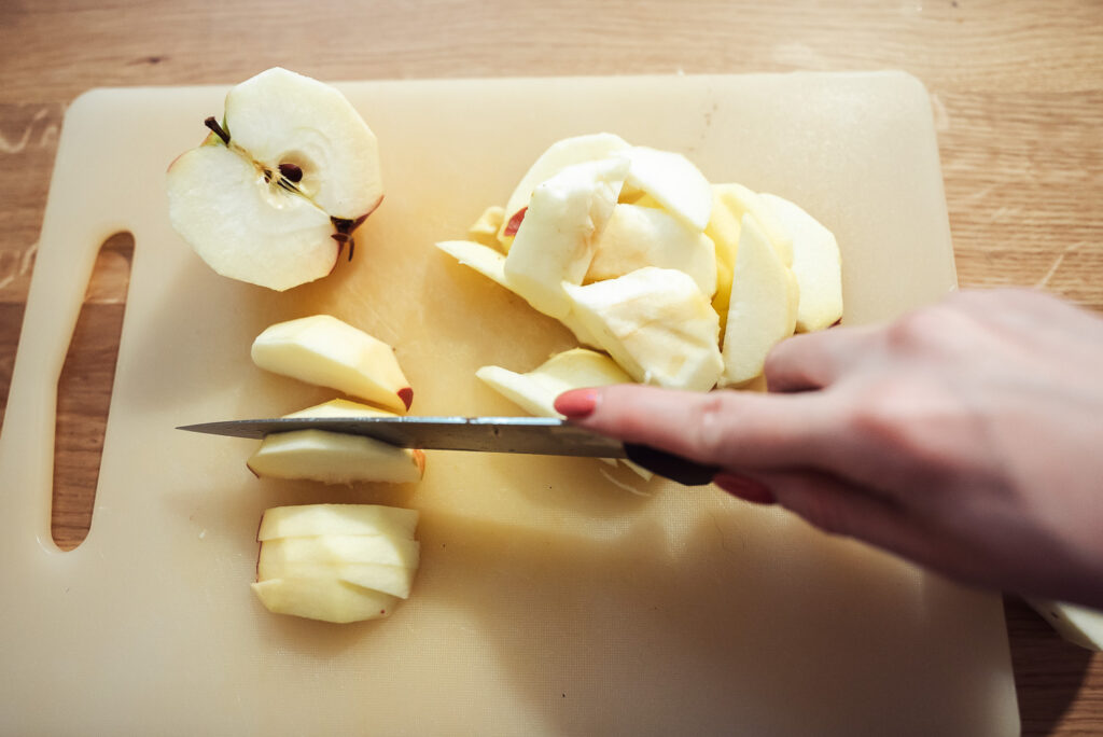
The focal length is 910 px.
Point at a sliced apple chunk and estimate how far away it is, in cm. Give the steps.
Pixel: (756, 306)
Opposite edges: (748, 380), (756, 222)
Size in pixels = √((756 − 748)² + (380 − 222)²) = 158 px
Physical size ≈ 5.4 cm
Distance from the camera = focal length × physical size / size in pixels = 910 × 5.4 / 158 = 31.1 cm
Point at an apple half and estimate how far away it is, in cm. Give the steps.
Pixel: (277, 182)
Opposite edges: (211, 266), (343, 96)
Size in pixels = √((343 − 211)² + (266 − 96)²) = 215 px
Physical size ≈ 7.7 cm
Distance from the camera = focal length × physical size / size in pixels = 910 × 7.7 / 215 = 32.6 cm
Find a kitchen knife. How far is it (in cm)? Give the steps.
Pixel: (476, 439)
Opposite edges: (181, 429), (715, 469)
Size in pixels = √((715 − 181)² + (469 − 429)²) = 535 px
Physical size ≈ 17.5 cm
Distance from the camera = focal length × physical size / size in pixels = 910 × 17.5 / 535 = 29.8 cm
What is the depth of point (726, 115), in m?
0.368
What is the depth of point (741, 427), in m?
0.221
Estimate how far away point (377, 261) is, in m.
0.358
